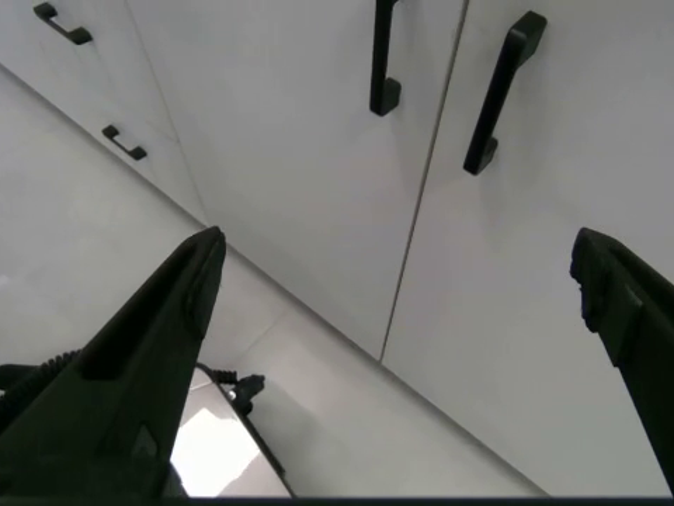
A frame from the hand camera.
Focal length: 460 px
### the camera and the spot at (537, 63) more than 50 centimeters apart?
No

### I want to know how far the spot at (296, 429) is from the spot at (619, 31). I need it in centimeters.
72.2 centimeters

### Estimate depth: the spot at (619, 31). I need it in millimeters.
192 millimeters

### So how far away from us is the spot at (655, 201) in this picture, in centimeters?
22.9 centimeters

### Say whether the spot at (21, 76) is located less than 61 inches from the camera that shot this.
Yes

